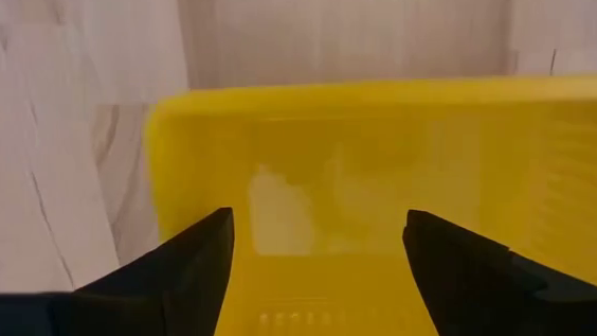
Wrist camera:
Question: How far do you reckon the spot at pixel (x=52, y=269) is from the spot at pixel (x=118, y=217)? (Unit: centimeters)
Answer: Best guess: 4.4cm.

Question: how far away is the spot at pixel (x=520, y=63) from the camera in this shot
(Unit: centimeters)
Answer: Looks like 14.8cm.

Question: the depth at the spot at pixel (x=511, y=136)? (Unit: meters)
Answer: 0.154m.

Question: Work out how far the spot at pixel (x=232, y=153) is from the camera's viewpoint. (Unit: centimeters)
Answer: Somewhere near 14.8cm.

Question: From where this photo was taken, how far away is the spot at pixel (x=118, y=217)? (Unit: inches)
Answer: About 6.2in.

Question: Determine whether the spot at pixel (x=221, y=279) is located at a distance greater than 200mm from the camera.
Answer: nope

